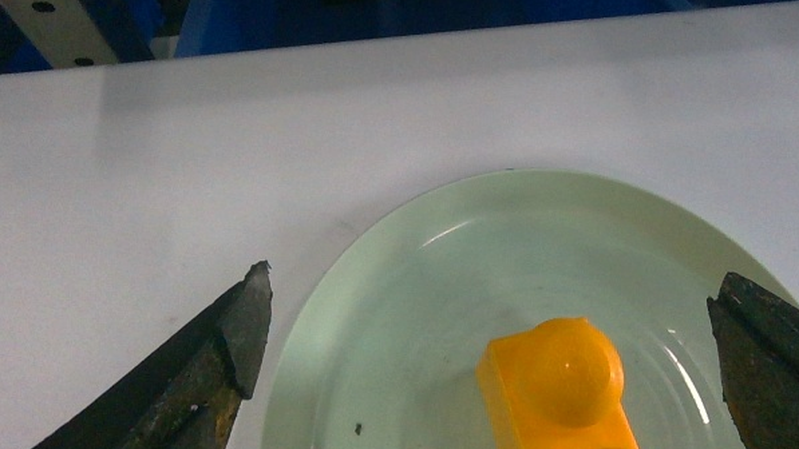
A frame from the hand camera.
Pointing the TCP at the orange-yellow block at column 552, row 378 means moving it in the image down.
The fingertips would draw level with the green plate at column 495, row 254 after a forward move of four inches.
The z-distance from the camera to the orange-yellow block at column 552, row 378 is five inches.
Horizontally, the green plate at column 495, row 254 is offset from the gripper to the right.
